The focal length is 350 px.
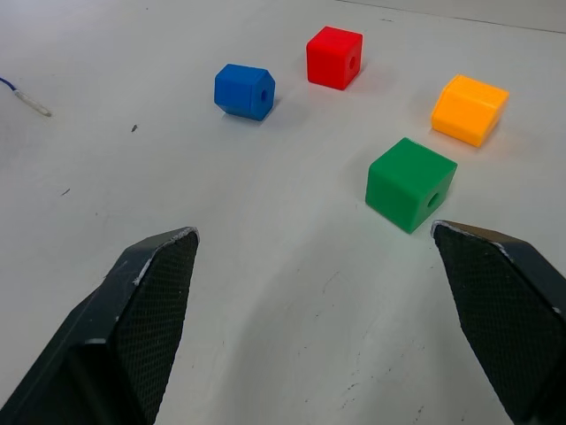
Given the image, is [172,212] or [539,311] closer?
[539,311]

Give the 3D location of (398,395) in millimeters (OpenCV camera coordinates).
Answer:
(41, 66, 122)

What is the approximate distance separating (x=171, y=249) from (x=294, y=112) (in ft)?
0.559

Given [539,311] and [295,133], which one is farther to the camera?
[295,133]

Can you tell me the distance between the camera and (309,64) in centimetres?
24.2

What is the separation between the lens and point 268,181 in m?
0.194

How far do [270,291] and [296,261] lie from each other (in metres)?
0.019

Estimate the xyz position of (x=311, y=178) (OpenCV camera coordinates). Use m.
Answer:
(0.016, -0.017, 0.192)

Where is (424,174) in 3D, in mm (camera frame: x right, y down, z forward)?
(64, -16, 156)

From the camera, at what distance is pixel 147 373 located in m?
0.066

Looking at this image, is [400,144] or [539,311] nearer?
[539,311]

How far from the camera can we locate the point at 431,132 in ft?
0.668

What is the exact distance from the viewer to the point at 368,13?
0.308 metres

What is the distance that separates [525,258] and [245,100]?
0.606 ft

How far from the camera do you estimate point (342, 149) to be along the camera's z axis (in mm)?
204

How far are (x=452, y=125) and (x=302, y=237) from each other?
4.33 inches

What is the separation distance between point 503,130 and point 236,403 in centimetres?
20.0

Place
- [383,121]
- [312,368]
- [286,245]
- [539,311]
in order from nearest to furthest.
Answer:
[539,311]
[312,368]
[286,245]
[383,121]

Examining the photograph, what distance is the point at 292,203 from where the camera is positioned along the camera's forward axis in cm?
18.3

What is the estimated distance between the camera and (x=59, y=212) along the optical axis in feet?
0.640

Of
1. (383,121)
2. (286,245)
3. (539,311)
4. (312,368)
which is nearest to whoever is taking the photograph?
(539,311)

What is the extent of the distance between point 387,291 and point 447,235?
0.059 meters

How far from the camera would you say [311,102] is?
0.236 metres
